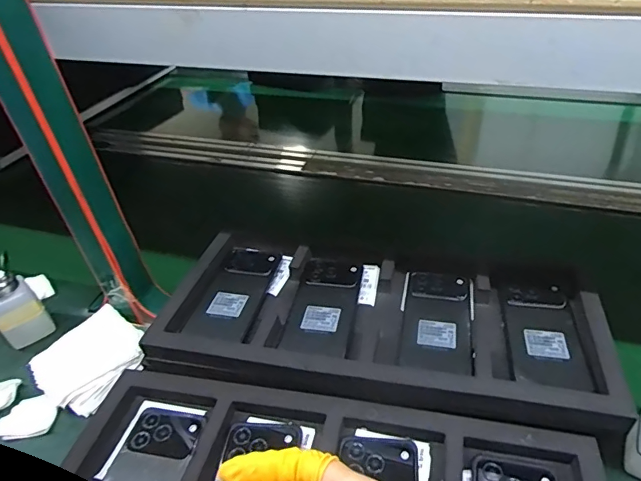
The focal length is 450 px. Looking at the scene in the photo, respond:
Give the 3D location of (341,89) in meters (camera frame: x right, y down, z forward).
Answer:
(0.065, -0.444, 1.334)

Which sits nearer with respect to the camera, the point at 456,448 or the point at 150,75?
the point at 456,448

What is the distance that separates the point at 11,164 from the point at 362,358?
3.122 ft

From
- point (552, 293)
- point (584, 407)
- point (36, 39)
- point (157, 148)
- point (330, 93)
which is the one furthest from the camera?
point (330, 93)

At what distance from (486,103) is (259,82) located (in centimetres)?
120.6

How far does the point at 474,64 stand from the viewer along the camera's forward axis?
33.5cm

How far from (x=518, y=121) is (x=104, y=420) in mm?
2133

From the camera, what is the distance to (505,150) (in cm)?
218.1

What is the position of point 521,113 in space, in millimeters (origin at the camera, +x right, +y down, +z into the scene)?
(944, -597, 2070)

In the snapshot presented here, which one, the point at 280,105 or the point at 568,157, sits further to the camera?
the point at 568,157

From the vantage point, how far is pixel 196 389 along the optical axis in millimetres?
489

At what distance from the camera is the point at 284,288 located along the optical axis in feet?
1.906

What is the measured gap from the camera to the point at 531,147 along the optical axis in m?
2.137

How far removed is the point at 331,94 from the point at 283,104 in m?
0.167

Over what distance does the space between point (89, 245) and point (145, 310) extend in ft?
0.360

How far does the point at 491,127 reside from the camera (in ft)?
7.069

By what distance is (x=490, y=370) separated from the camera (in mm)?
437

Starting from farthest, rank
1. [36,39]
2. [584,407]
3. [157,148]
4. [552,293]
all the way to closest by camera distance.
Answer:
[157,148], [552,293], [36,39], [584,407]

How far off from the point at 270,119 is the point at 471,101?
1098mm

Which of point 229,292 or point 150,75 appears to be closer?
point 229,292

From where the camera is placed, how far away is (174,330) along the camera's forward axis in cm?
51.0

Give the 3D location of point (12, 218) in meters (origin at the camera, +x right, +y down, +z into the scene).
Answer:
(-0.719, -0.052, 1.111)

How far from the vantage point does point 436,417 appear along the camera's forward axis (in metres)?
0.435
